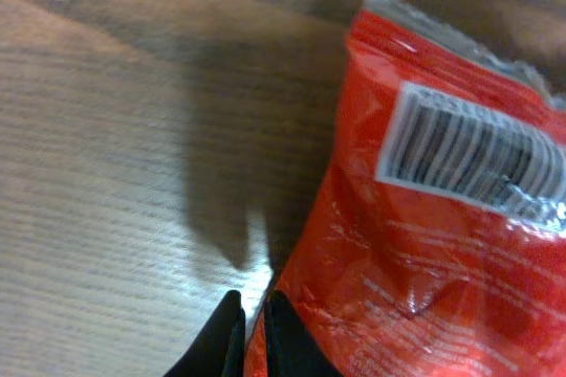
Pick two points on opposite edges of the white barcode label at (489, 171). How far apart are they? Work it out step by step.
Actual size ≈ 2.3 cm
Opposite edges: (479, 206), (506, 114)
Size in pixels = √((506 - 479)² + (206 - 114)²) = 96 px
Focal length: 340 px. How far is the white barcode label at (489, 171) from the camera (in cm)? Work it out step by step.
Distance = focal length × actual size / size in pixels = 340 × 2.3 / 96 = 8.1 cm
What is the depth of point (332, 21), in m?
0.086
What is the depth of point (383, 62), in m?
0.084
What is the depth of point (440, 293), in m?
0.093
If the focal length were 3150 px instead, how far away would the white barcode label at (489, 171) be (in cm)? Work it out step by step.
Distance = focal length × actual size / size in pixels = 3150 × 2.3 / 96 = 75.5 cm
